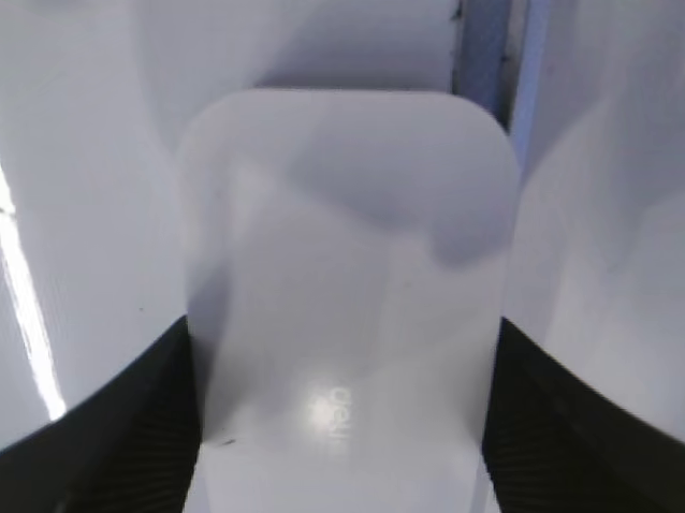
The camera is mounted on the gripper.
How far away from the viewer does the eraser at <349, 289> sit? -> 100 millimeters
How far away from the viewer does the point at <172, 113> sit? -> 117 millimeters
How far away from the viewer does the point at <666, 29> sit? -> 116 millimeters
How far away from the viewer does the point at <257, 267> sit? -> 99 millimeters
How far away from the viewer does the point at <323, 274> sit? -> 99 millimeters
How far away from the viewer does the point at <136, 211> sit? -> 128 millimeters
